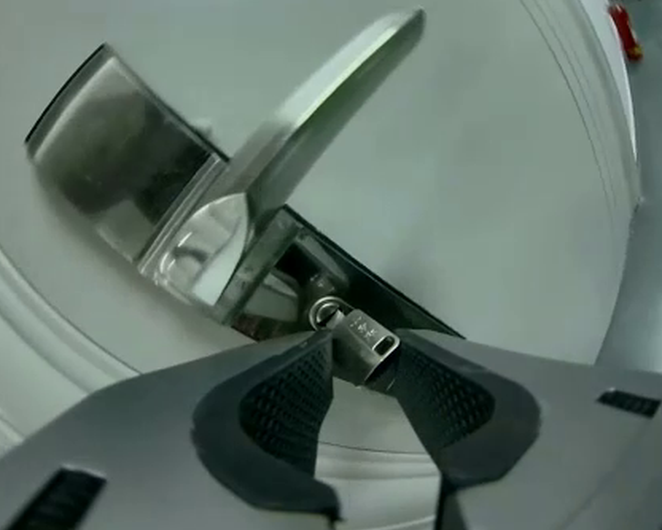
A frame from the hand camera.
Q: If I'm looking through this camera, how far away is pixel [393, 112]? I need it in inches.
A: 5.4 in
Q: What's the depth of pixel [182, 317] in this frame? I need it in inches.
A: 4.8 in
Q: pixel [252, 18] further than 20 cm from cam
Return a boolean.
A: False
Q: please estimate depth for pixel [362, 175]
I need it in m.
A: 0.141 m
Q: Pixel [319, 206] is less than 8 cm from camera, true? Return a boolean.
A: False
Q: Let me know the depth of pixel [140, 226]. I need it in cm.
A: 9.9 cm
